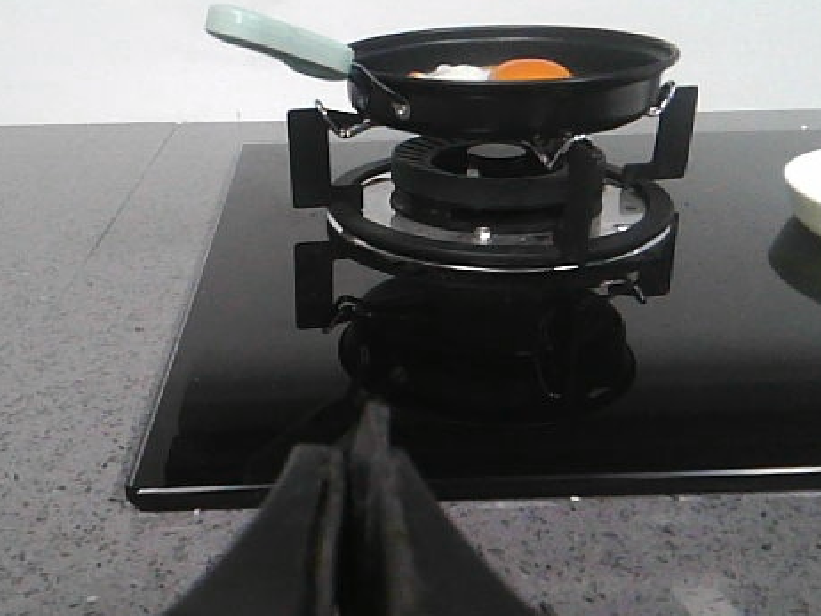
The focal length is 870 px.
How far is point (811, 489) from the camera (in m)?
0.251
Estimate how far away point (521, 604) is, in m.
0.081
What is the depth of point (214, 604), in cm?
7.8
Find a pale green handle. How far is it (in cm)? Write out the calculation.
Location: (315, 55)
Edges: (206, 16), (348, 66)
Apparent size = √((348 − 206)² + (66 − 16)²) = 151 px
Physical size ≈ 6.3 cm
Depth = focal length × physical size ÷ apparent size = 870 × 6.3 ÷ 151 = 36.3 cm
